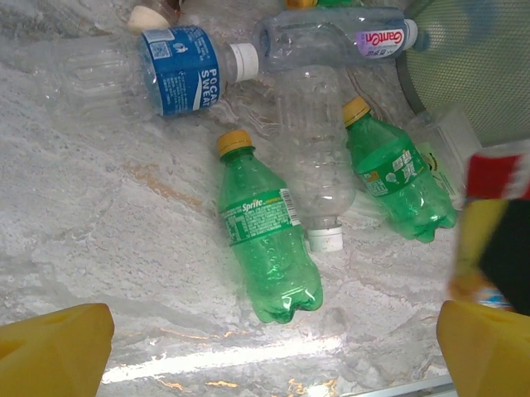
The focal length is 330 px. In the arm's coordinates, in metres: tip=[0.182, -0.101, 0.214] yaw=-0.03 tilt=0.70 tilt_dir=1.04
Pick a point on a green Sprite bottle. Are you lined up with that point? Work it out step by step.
Green Sprite bottle: at (265, 240)
Spot straight below the gripper: (186, 272)
Error right in the picture ≈ 0.051 m
Error up in the picture ≈ 0.027 m
Picture right, in the arm's axes = (cos(yaw), sin(yaw)) = (cos(-0.03), sin(-0.03)) = (1.000, -0.030)
Picture up, in the arm's axes = (-sin(yaw), cos(yaw)) = (0.030, 1.000)
Move = error right × picture right + error up × picture up = 0.051 × (1.000, -0.030) + 0.027 × (0.030, 1.000) = (0.052, 0.025) m
Target = tip + move = (0.182, -0.101) + (0.052, 0.025) = (0.234, -0.076) m
Distance to move = √(0.052² + 0.025²) = 0.058 m
Lined up (within 0.02 m)? 0.058 ≥ 0.02, so no
